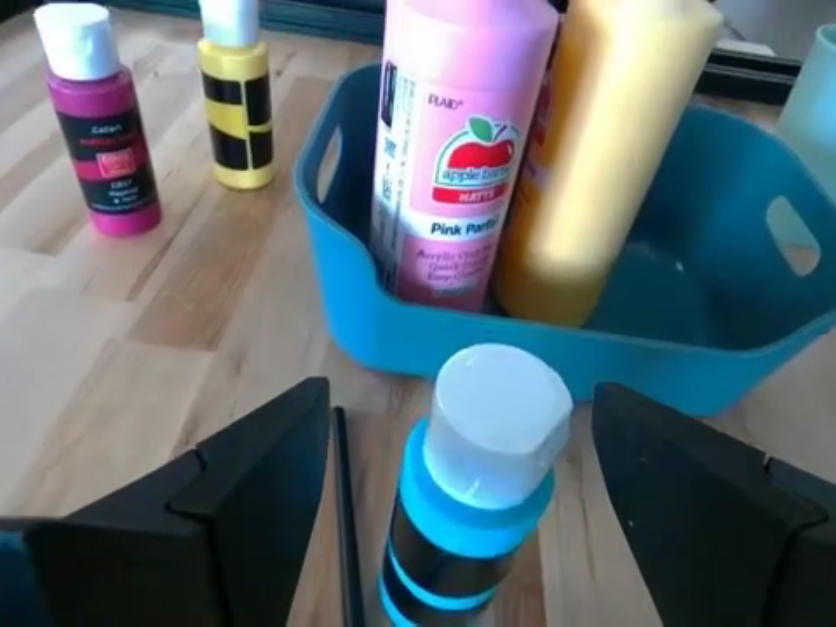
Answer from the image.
Prompt: In inches, what are the coordinates of the blue bottle in a camera-aligned frame (x right, y down, z forward) whose origin is the gripper's fingertip point?
Response: (0.0, 0.5, -0.2)

